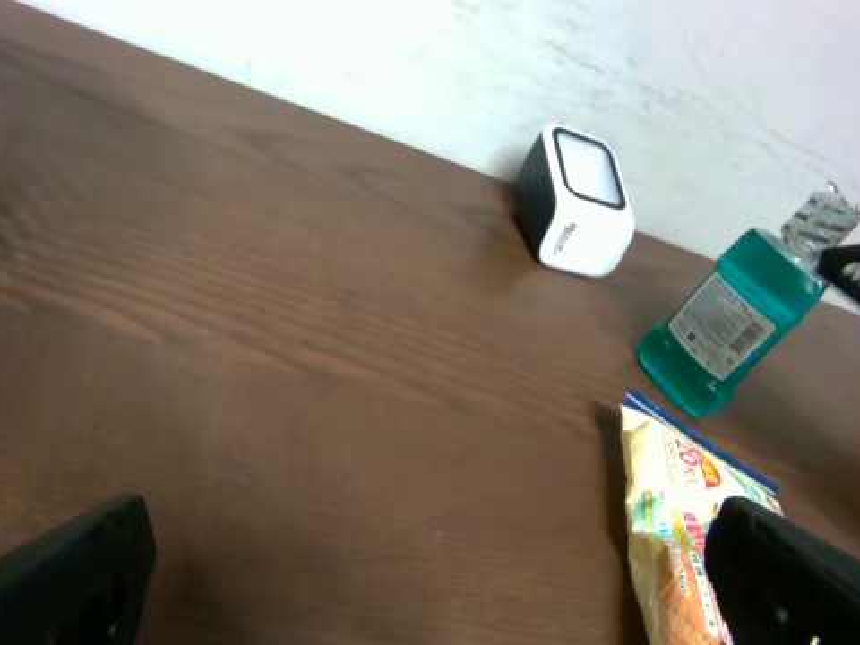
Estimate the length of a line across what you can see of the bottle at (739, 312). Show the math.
Physical size ≈ 17.4 cm
Endpoints: (665, 393), (844, 200)
Size in the image = sqrt((844 - 665)^2 + (393 - 200)^2) = 263 px
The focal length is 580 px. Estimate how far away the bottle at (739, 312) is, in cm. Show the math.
Distance from the camera = focal length * physical size / size in the image = 580 * 17.4 / 263 = 38.4 cm
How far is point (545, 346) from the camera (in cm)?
43.2
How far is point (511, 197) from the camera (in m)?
0.61
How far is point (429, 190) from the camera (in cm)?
54.4
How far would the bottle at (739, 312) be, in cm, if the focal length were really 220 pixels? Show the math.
Distance from the camera = focal length * physical size / size in the image = 220 * 17.4 / 263 = 14.6 cm
